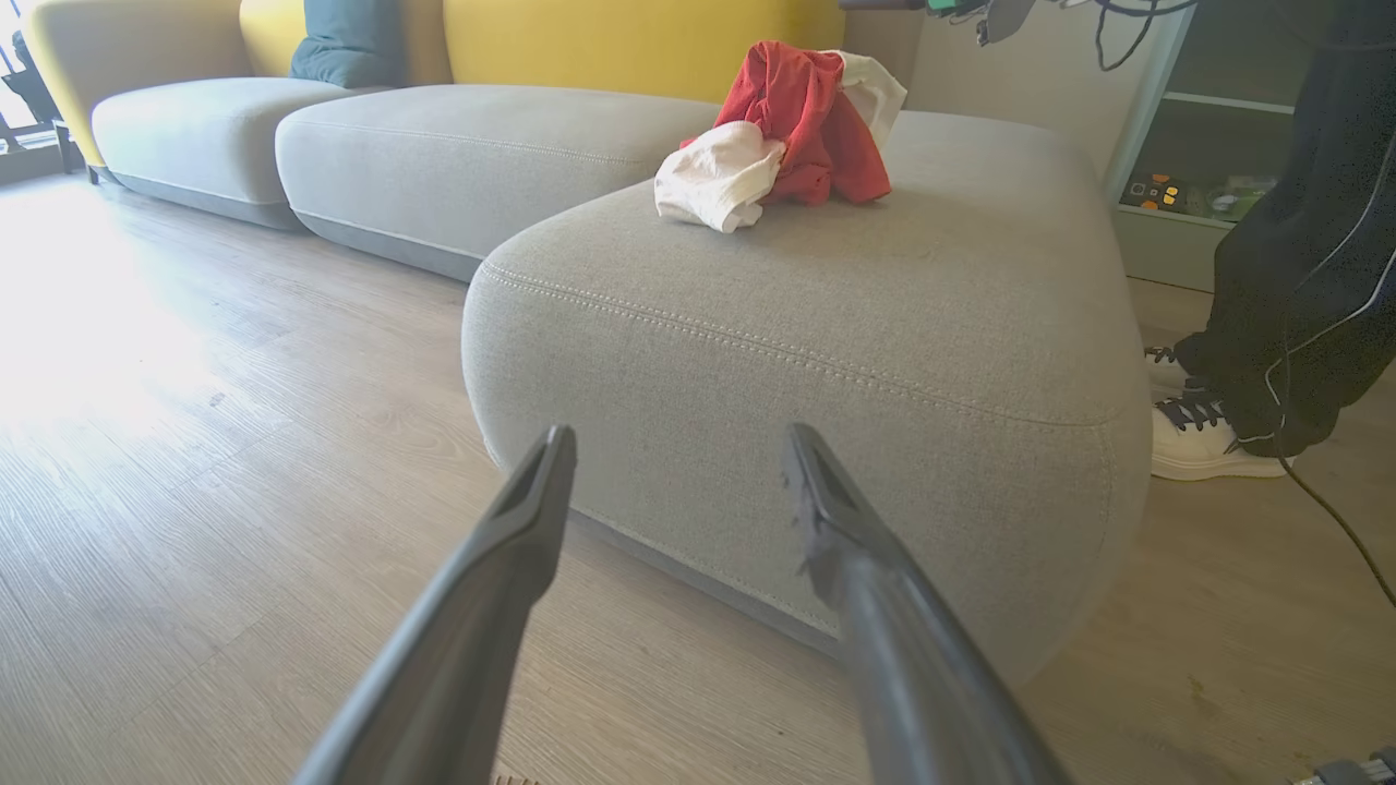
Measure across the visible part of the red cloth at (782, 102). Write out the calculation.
True span ≈ 14.4 cm
Edges: (759, 42), (822, 202)
Span in pixels = sqrt((822 - 759)^2 + (202 - 42)^2) = 172 px
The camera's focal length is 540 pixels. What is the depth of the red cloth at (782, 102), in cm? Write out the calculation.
Depth = focal length * true span / span in pixels = 540 * 14.4 / 172 = 45.2 cm
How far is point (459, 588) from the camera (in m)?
0.067
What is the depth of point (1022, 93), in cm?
137.4
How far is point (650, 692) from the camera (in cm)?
50.1
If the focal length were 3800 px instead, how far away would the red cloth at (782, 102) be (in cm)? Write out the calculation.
Depth = focal length * true span / span in pixels = 3800 * 14.4 / 172 = 318.1 cm
